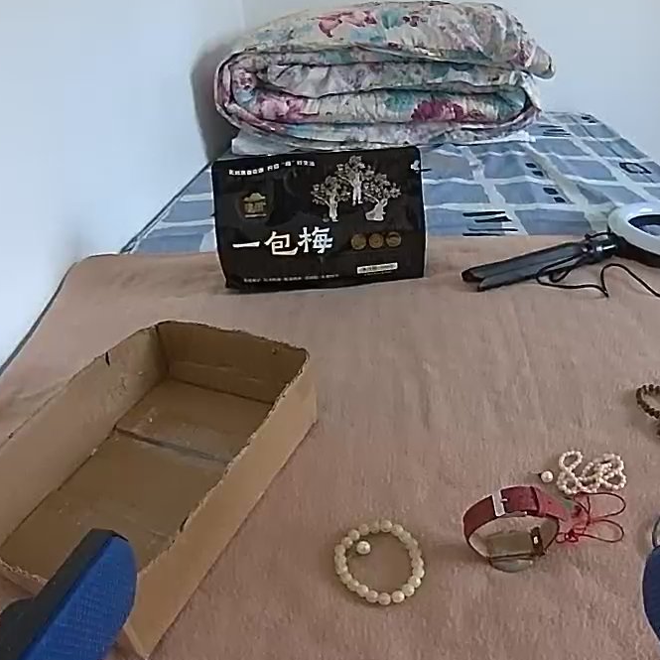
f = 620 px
> In the image, to move the black snack bag at pixel (302, 219) to the cardboard box at pixel (170, 434), is the direction down or up? Format: JSON
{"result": "down"}
> To place the cardboard box at pixel (170, 434) at the black snack bag at pixel (302, 219), which direction across the image would it travel, left or right? Format: JSON
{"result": "right"}
> Is the measured width of the black snack bag at pixel (302, 219) above 9 inches? Format: JSON
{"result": false}
